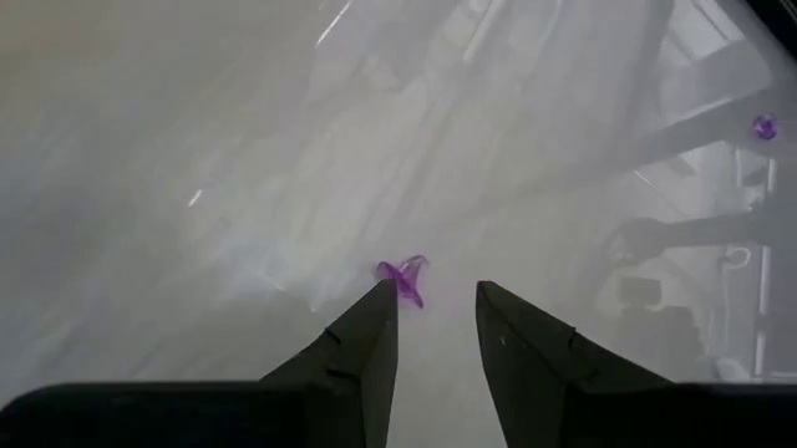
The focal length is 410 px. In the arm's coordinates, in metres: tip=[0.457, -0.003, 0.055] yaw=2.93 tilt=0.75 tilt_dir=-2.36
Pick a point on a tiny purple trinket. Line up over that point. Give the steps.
Tiny purple trinket: at (405, 276)
Going straight down, the gripper lands at: (365, 309)
Offset right in the picture ≈ 0.016 m
Offset up in the picture ≈ 0.014 m
Picture right, in the arm's axes = (cos(yaw), sin(yaw)) = (cos(2.93), sin(2.93)) = (-0.978, 0.210)
Picture up, in the arm's axes = (-sin(yaw), cos(yaw)) = (-0.210, -0.978)
Move = offset right × picture right + offset up × picture up = 0.016 × (-0.978, 0.210) + 0.014 × (-0.210, -0.978) = (-0.019, -0.010) m
Goal = tip + move = (0.457, -0.003) + (-0.019, -0.010) = (0.438, -0.013) m
Length of the move = √((-0.019)² + (-0.010)²) = 0.021 m
Lined up to begin with (within 0.02 m)? 0.021 ≥ 0.02, so no
